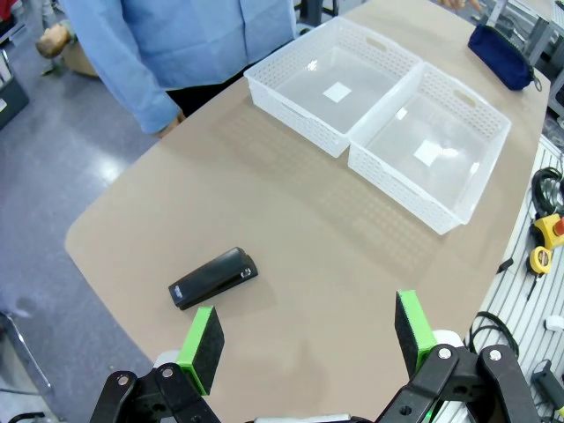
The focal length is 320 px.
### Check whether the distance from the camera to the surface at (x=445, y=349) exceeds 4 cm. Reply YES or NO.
YES

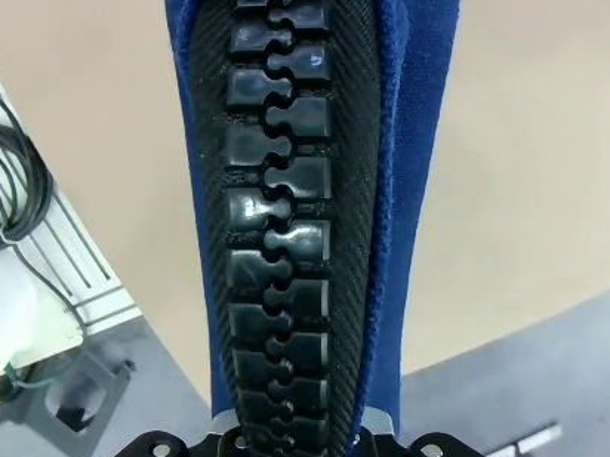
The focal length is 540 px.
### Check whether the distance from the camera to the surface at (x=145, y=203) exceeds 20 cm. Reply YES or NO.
YES

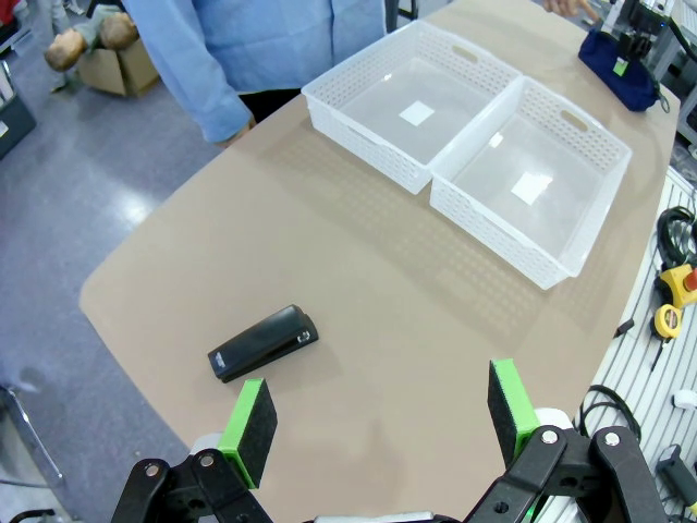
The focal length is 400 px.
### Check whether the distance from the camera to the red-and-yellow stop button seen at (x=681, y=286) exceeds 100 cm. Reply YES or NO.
NO

